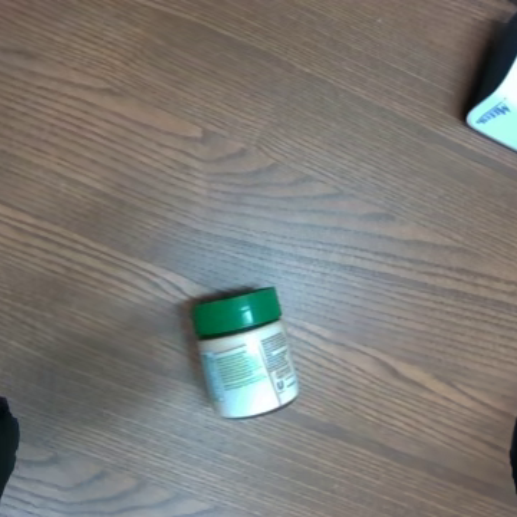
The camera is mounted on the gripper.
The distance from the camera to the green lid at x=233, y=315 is 32.4 centimeters.
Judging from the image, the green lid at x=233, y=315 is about 6.1 centimeters long.
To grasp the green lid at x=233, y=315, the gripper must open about 2.4 centimeters.
